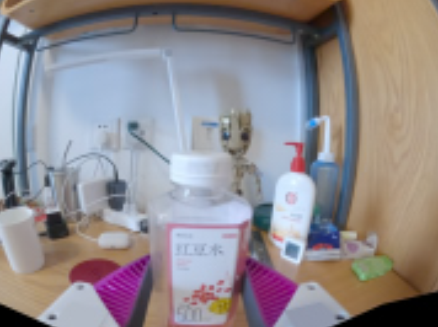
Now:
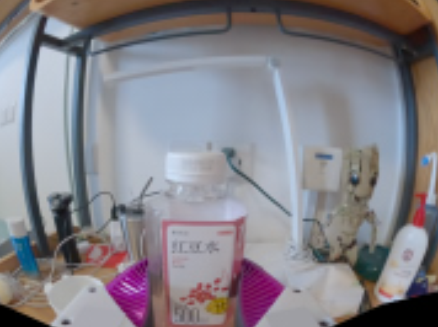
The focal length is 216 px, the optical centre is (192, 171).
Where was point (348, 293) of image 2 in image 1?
hidden
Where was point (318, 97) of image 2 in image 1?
[210, 79]
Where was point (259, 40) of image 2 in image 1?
[165, 37]
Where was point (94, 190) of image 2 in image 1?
[32, 160]
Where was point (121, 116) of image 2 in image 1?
[55, 100]
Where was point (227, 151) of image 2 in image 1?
[131, 123]
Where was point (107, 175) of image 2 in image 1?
[42, 149]
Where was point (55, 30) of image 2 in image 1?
[14, 30]
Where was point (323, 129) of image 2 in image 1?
[213, 104]
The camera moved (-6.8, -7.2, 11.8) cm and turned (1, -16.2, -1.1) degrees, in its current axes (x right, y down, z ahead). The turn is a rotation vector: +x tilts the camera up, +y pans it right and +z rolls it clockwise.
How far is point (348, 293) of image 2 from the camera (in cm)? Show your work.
Same point in image 1: hidden, so can't triangulate
Estimated depth ≈ 20.3 cm
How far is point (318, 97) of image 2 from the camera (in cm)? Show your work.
Same point in image 1: (210, 79)
Lens distortion: too large to triangulate
Estimated depth ≈ 37.6 cm
